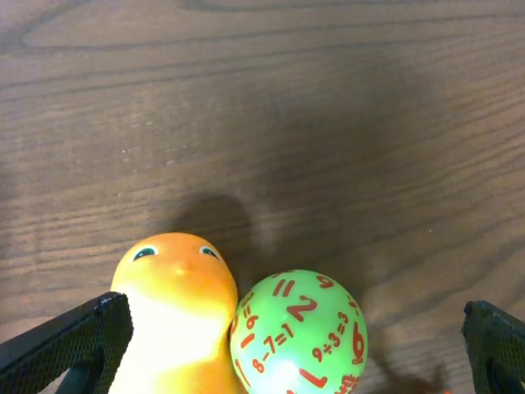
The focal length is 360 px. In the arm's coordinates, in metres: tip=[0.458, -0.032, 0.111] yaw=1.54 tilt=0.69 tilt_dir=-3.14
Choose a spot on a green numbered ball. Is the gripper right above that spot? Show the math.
Green numbered ball: at (299, 337)
Going straight down, the gripper lands at: (297, 313)
Gap right in the picture ~ 0.000 m
Gap up in the picture ~ -0.009 m
Picture right, in the arm's axes = (cos(yaw), sin(yaw)) = (cos(1.54), sin(1.54)) = (0.031, 1.000)
Picture up, in the arm's axes = (-sin(yaw), cos(yaw)) = (-1.000, 0.031)
Move = gap right * picture right + gap up * picture up = 0.000 * (0.031, 1.000) + (-0.009) * (-1.000, 0.031) = (0.009, 0.000) m
Goal = tip + move = (0.458, -0.032) + (0.009, 0.000) = (0.467, -0.032) m
Distance to move = sqrt(0.009**2 + 0.000**2) = 0.009 m
Lined up (within 0.02 m)? 0.009 < 0.02, so yes
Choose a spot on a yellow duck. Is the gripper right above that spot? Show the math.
Yellow duck: at (174, 279)
Going straight down, the gripper lands at: (297, 313)
Gap right in the picture ~ -0.053 m
Gap up in the picture ~ 0.013 m
Picture right, in the arm's axes = (cos(yaw), sin(yaw)) = (cos(1.54), sin(1.54)) = (0.031, 1.000)
Picture up, in the arm's axes = (-sin(yaw), cos(yaw)) = (-1.000, 0.031)
Move = gap right * picture right + gap up * picture up = -0.053 * (0.031, 1.000) + 0.013 * (-1.000, 0.031) = (-0.015, -0.053) m
Goal = tip + move = (0.458, -0.032) + (-0.015, -0.053) = (0.443, -0.085) m
Distance to move = sqrt((-0.015)**2 + (-0.053)**2) = 0.055 m
Lined up (within 0.02 m)? 0.055 >= 0.02, so no
